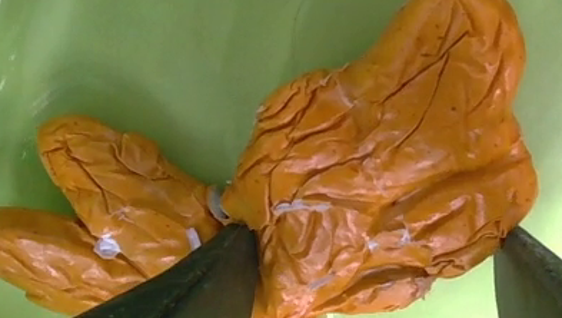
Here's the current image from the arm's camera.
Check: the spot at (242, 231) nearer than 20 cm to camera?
yes

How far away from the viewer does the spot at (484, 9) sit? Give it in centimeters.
about 11.1 cm

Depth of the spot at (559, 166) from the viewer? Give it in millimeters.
about 142 mm

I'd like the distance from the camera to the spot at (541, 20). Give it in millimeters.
about 127 mm

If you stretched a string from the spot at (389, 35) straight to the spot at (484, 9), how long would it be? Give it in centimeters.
about 1.9 cm

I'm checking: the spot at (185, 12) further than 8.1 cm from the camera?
yes

